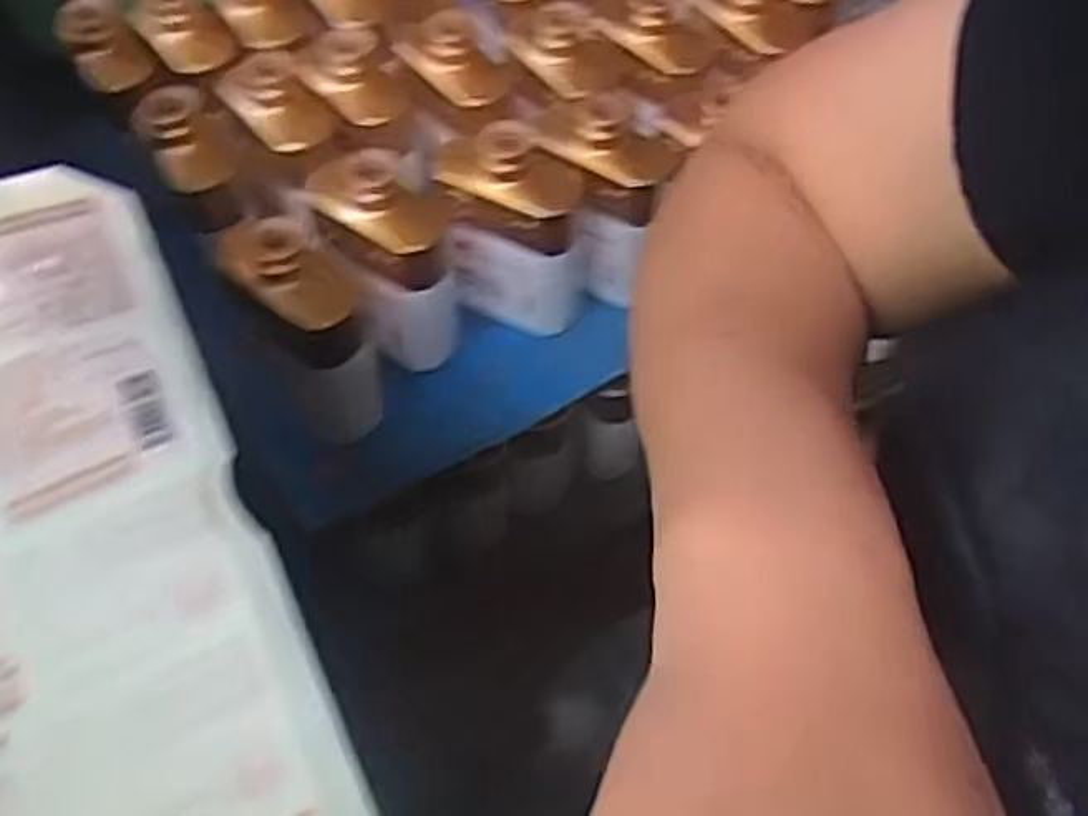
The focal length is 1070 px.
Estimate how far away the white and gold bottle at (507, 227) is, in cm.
80.7
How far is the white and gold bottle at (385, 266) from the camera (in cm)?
78.5
